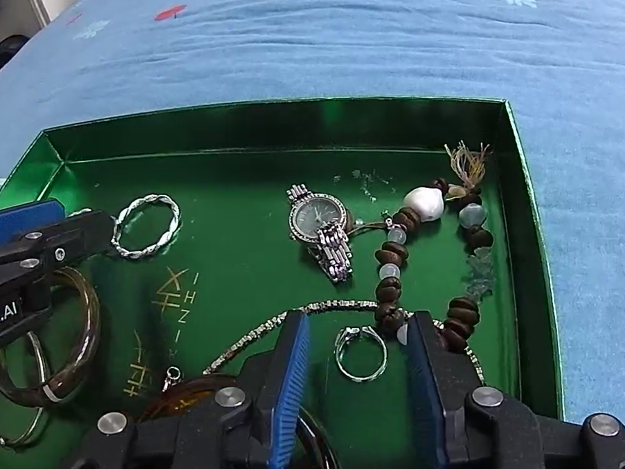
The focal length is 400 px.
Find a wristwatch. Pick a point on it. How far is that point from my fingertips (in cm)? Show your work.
Where the fingertips would meet: at (361, 327), depth ≈ 12.9 cm
Wristwatch: at (317, 221), depth ≈ 16.0 cm
Forward = object depth - fingertip depth = 16.0 - 12.9 = 3.1 cm
Right of the fingertips ≈ -1.7 cm
Down from the fingertips ≈ -3.5 cm
Distance = sqrt(forward^2 + right^2 + down^2) = sqrt(3.1^2 + (-1.7)^2 + (-3.5)^2) = 5.0 cm
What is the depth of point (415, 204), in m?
0.165
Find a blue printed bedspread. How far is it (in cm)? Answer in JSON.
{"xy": [204, 26], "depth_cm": 35.7}
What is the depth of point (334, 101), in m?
0.182
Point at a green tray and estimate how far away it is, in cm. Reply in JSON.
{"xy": [228, 163], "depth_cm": 20.6}
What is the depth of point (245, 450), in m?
0.063
